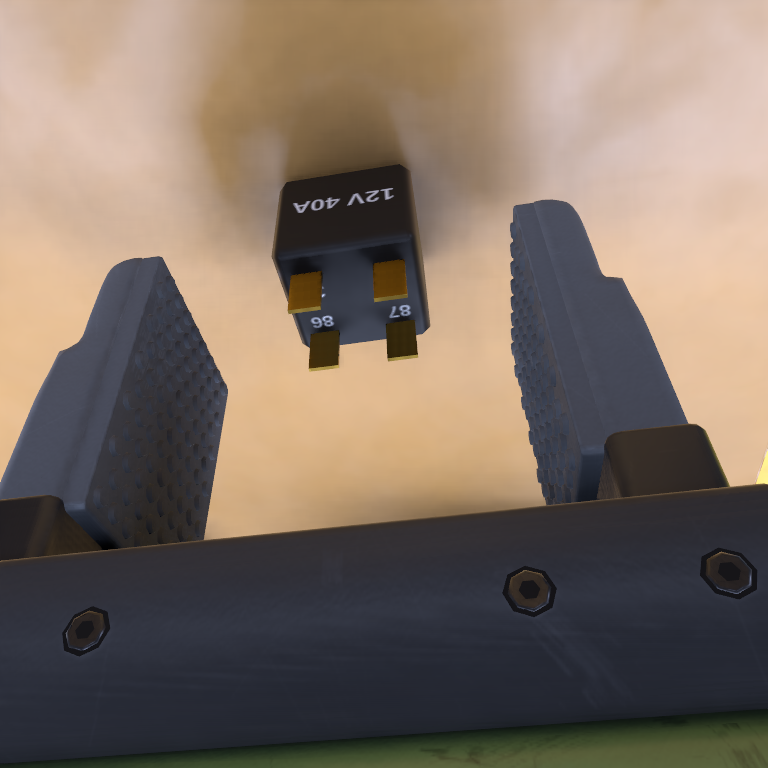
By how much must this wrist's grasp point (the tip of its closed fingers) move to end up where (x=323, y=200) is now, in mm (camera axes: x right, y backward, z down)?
(-6, -3, -22)

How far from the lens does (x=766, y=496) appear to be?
0.06 meters

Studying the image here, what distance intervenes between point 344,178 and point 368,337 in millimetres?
33

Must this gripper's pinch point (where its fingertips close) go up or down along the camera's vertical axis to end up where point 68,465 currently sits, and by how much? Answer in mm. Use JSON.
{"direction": "down", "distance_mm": 26}

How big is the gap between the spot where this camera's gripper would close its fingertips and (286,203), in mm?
26

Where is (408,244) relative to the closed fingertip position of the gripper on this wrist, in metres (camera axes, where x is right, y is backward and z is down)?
(0.011, 0.006, -0.011)

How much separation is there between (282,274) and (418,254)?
0.03m

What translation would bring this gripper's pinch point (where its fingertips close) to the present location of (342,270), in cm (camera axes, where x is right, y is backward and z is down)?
(-0.2, 0.3, -0.7)

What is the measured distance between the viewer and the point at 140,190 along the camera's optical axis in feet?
0.47

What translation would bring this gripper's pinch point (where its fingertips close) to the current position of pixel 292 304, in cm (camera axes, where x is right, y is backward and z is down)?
(-1.1, 0.8, 0.0)

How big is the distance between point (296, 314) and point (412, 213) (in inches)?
1.23

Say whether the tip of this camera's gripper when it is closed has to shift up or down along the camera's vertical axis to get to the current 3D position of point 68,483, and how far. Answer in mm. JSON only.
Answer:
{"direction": "down", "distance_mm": 28}

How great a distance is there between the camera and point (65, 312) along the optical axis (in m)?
0.17

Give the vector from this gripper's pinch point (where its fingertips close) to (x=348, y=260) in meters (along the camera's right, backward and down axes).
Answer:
(-0.001, 0.004, -0.009)

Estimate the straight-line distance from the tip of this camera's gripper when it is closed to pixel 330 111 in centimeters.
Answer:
3.9

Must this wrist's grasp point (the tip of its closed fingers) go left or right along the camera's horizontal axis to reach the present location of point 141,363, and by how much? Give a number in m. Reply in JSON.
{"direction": "left", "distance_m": 0.032}

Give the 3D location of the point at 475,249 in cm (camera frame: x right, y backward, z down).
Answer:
(2.2, -15.7, -3.2)

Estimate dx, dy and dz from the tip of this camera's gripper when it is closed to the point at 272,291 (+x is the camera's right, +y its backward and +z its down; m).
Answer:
(-0.021, -0.035, -0.008)

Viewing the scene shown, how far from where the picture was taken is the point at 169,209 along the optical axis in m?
0.15

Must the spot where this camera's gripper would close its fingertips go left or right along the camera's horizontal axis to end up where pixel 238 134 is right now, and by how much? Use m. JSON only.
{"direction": "left", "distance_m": 0.023}
